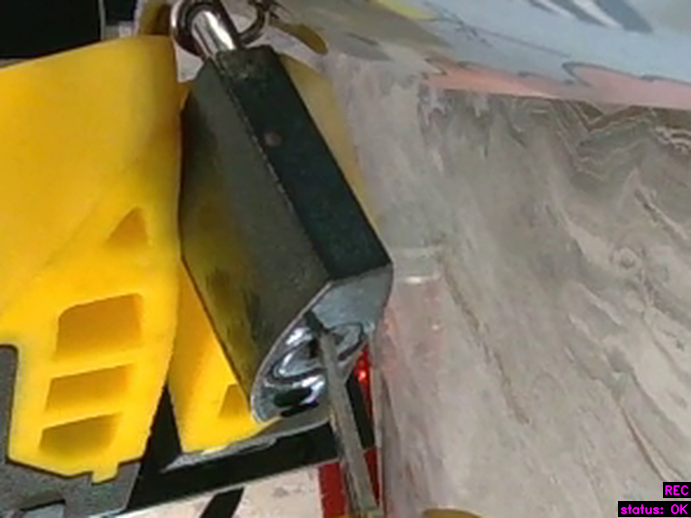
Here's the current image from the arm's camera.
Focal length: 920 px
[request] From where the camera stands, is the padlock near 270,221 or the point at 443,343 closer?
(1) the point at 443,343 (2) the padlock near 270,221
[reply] 2
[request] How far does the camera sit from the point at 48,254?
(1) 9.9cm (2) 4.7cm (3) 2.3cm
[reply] 1
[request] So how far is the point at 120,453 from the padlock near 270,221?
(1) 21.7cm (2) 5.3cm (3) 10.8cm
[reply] 2
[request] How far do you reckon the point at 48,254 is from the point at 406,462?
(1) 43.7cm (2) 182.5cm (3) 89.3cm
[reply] 1
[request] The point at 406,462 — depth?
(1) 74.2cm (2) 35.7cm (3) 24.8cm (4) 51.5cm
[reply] 4
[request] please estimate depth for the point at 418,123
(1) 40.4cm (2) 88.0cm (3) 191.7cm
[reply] 1
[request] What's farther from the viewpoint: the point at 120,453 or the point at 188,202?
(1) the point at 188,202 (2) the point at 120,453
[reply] 2
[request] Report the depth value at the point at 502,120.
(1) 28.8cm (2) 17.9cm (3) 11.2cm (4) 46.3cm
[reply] 1
